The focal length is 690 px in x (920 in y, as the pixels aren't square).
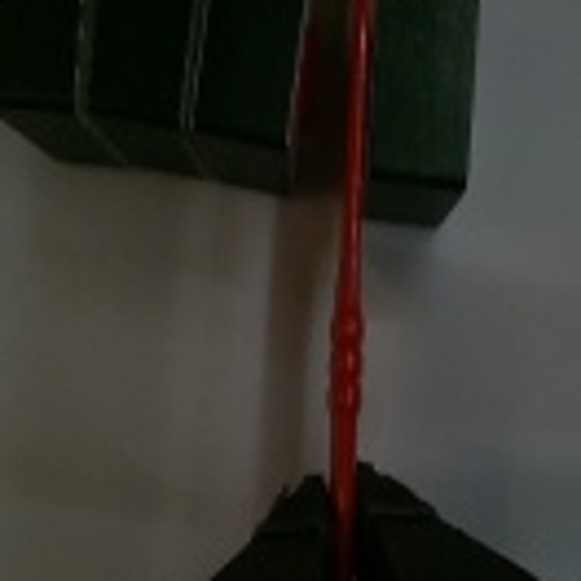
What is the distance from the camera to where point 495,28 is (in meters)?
0.162

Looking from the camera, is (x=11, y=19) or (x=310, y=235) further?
(x=310, y=235)

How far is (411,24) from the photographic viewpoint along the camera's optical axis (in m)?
0.130

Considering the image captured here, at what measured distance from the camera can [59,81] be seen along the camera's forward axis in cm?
12.8

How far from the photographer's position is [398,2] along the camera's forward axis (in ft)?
0.427

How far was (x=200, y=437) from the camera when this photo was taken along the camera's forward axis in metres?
0.158

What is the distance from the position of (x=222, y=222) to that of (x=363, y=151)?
46mm

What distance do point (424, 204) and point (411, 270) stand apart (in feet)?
0.069

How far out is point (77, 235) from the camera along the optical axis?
163 millimetres

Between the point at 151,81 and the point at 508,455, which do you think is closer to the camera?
the point at 151,81

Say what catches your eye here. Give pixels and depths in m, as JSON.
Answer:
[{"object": "sushi", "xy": [160, 15], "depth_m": 0.128}, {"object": "white board", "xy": [6, 490], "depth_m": 0.159}]

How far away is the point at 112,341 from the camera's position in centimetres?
16.1

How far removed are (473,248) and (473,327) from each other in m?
0.014

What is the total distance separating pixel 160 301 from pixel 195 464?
29mm

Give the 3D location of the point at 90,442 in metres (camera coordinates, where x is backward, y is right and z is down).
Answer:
(-0.159, -0.046, 0.027)

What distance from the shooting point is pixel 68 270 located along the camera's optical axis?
0.533ft

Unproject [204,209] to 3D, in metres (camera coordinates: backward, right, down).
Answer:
(-0.162, -0.020, -0.014)

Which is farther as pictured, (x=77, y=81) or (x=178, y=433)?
(x=178, y=433)
